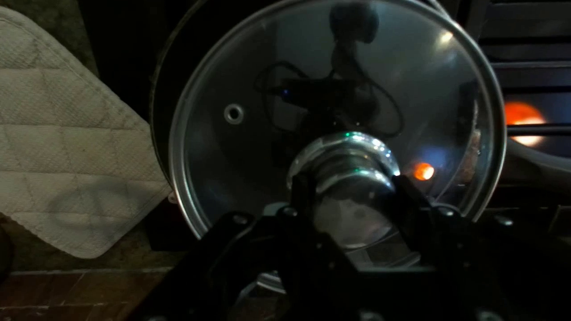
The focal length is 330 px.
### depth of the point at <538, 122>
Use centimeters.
29.6

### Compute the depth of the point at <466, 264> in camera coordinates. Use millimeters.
90

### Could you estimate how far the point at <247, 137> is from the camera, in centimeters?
18.7

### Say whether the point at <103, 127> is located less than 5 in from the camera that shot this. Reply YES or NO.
NO.

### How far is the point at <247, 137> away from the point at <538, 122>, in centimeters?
27.3

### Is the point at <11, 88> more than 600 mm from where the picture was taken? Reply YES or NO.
NO.

